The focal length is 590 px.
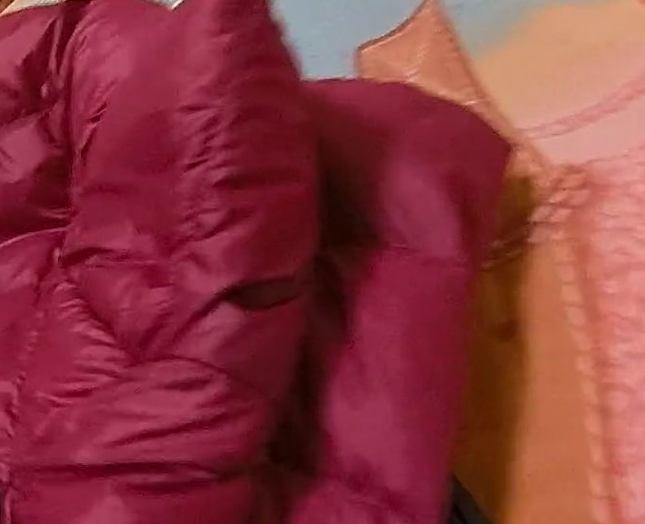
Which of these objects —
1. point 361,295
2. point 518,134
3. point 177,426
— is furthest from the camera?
point 518,134

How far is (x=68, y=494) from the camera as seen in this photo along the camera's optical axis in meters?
0.077

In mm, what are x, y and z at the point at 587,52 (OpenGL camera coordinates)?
(74, 56, -140)

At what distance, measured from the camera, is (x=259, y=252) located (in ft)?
0.294

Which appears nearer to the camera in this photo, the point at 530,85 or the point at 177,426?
the point at 177,426

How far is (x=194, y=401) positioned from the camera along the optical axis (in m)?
0.081

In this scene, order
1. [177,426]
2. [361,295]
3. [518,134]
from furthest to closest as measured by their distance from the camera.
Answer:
[518,134]
[361,295]
[177,426]

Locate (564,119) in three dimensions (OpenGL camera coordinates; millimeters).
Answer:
(60, 35, -131)

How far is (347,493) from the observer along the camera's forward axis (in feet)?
0.289

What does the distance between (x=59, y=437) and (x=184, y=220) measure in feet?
0.132

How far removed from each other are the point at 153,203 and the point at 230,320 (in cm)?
2.6

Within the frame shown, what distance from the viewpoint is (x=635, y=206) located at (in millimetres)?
106

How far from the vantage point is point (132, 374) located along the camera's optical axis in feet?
0.280

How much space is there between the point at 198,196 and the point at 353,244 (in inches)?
1.31

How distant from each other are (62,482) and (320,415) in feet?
0.141

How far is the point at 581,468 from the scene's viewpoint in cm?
8.7

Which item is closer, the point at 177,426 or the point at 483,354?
the point at 177,426

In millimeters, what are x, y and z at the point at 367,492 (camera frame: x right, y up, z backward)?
(8, -36, -88)

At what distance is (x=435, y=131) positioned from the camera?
12.0cm

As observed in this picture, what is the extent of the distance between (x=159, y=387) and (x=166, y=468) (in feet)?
0.040

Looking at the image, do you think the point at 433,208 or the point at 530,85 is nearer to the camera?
the point at 433,208

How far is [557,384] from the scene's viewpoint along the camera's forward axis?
98 mm
